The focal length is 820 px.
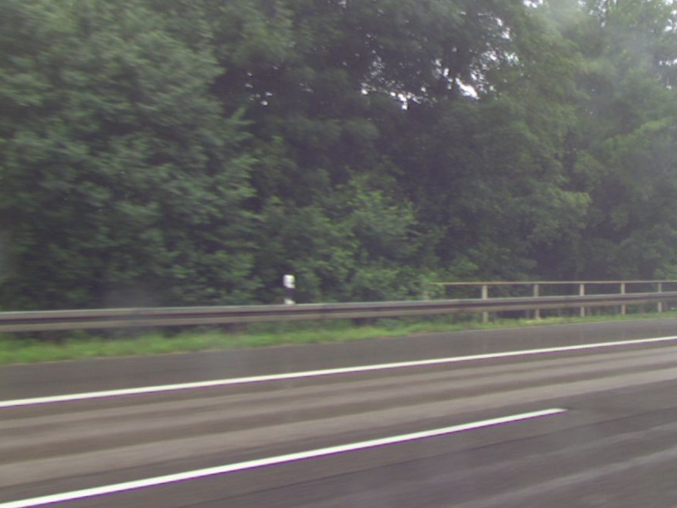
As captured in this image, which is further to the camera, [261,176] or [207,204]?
[261,176]

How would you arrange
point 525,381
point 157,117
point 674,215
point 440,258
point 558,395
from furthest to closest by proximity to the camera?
point 674,215 → point 440,258 → point 157,117 → point 525,381 → point 558,395

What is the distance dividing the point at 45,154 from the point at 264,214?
5.91 meters

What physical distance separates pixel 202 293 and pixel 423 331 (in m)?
5.07

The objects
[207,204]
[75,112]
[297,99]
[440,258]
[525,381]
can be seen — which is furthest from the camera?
[440,258]

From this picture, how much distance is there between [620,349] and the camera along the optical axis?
14.4 m

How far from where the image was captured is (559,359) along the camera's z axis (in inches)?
500

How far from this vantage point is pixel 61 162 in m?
16.4

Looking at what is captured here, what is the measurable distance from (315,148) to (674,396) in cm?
1559

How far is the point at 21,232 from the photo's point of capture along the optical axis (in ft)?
52.7

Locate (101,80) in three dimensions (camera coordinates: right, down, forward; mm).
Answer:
(-4657, -3292, 16582)

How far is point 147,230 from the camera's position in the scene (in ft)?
54.9

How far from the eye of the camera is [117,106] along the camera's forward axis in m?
16.7

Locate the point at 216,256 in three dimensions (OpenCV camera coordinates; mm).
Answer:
(-2794, 76, 19117)

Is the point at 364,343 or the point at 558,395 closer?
the point at 558,395

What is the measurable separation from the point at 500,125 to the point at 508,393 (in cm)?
1538

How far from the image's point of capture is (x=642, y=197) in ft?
108

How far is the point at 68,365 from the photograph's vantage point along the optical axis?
11.9m

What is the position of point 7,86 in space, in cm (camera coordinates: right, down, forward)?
(-572, -280, 1469)

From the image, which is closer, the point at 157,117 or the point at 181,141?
the point at 157,117

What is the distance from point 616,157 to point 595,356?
21.1 meters

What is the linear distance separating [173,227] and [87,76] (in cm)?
357

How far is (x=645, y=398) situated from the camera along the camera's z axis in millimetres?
8857
